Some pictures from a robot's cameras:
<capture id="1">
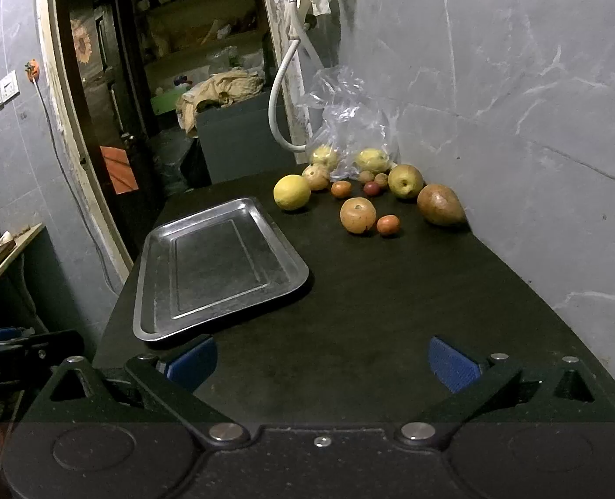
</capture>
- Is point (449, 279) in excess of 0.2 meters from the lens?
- Yes
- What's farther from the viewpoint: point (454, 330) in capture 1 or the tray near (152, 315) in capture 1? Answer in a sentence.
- That would be the tray near (152, 315) in capture 1.
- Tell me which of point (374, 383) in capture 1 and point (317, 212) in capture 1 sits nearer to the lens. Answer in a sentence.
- It's point (374, 383) in capture 1.
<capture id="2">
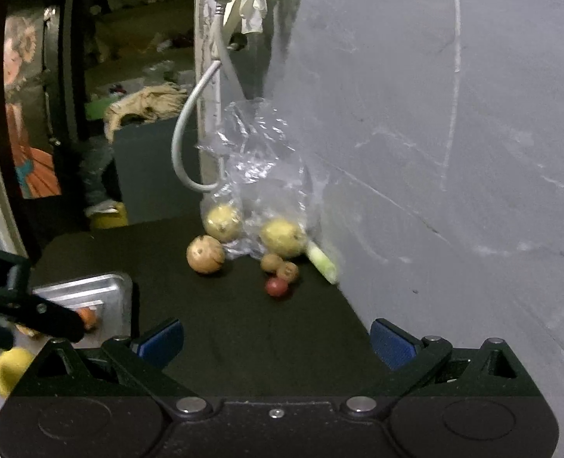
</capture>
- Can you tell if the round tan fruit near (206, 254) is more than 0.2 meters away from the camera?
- Yes
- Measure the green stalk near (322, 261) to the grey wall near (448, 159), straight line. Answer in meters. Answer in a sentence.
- My estimate is 0.232 meters.
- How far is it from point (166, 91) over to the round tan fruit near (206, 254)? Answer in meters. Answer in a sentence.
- The distance is about 1.281 meters.
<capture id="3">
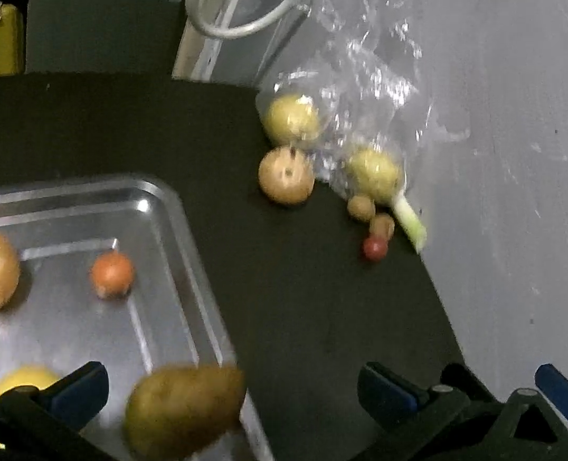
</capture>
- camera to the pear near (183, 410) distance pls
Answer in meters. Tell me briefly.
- Somewhere near 0.174 meters.
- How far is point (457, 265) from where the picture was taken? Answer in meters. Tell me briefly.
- Close to 0.372 meters.
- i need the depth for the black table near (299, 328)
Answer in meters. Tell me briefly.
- 0.294 meters or so.
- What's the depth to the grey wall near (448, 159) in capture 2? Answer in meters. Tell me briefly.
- Around 0.167 meters.
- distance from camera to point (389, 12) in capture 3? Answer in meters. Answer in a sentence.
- The depth is 0.357 meters.
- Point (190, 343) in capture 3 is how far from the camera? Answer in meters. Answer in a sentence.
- That's 0.247 meters.
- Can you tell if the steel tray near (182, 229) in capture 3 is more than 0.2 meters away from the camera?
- Yes
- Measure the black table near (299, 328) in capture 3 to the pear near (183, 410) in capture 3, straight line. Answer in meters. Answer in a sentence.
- I'd say 0.135 meters.
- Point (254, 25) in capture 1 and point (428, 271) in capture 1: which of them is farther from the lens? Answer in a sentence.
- Point (254, 25) in capture 1 sits farther back.
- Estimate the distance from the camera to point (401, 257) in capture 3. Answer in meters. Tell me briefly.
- Depth: 0.397 meters.
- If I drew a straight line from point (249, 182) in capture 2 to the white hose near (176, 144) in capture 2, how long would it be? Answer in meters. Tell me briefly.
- approx 0.291 meters
